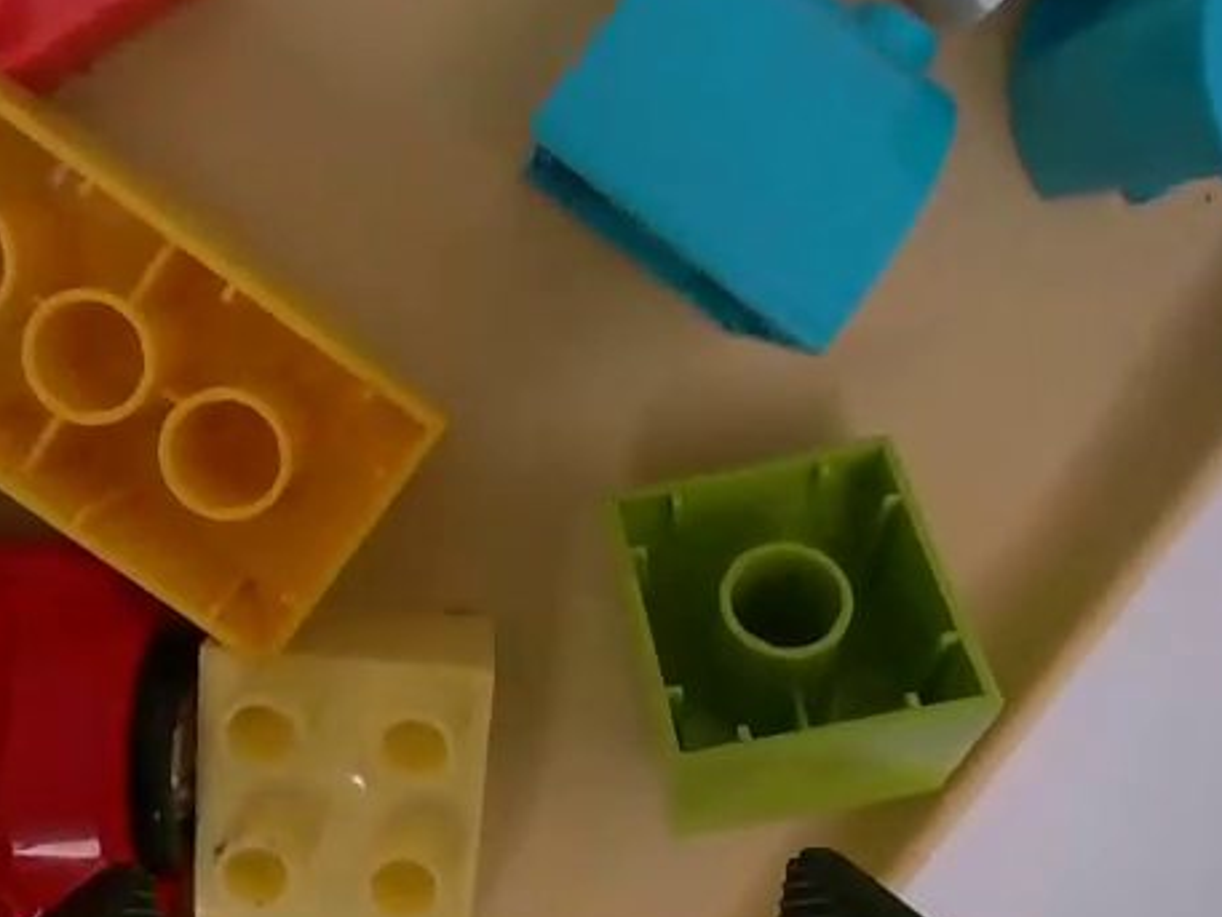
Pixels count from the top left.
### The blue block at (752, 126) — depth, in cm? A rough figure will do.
Its depth is about 9 cm.

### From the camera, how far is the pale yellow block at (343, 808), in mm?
Looks like 117 mm.

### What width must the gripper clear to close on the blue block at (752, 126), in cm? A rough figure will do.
It measures about 3 cm.

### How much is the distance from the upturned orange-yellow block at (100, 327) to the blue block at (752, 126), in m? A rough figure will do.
Roughly 0.07 m in a straight line.

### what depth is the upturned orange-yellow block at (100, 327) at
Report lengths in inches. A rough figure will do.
Estimated at 4 in.

